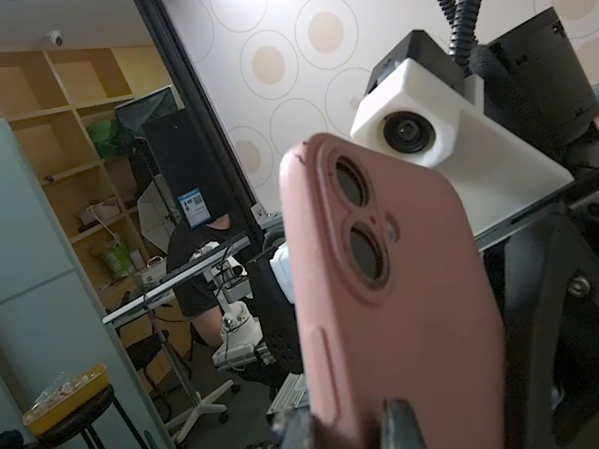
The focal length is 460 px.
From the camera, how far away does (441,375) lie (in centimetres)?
11.4

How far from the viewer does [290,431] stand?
9.0 centimetres

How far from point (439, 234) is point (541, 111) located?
0.408 feet

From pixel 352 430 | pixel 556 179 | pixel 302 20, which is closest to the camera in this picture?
pixel 352 430

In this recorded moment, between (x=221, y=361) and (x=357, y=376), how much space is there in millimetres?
1478

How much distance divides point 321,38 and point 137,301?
579 mm

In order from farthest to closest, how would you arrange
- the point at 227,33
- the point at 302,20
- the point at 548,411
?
the point at 227,33, the point at 302,20, the point at 548,411

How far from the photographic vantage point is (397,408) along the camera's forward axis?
0.09 metres

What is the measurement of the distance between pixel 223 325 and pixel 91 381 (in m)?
1.04

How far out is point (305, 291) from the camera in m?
0.10

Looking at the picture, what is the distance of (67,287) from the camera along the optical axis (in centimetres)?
260.0

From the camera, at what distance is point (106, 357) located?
2.65 m

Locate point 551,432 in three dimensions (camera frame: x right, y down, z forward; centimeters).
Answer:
(6.7, 5.1, 12.1)

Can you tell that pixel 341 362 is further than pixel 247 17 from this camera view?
No

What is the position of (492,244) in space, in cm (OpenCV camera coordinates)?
(7.6, 0.7, 17.4)

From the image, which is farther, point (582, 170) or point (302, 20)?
point (302, 20)

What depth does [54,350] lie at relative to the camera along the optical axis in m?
2.77

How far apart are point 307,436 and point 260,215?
73.4cm

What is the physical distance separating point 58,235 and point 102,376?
72.6 cm

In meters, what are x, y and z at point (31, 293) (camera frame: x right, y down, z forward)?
(-1.396, 0.316, 2.708)

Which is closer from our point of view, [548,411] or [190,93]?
[548,411]

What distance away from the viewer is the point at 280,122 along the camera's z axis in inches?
29.81

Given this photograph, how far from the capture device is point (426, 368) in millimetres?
111
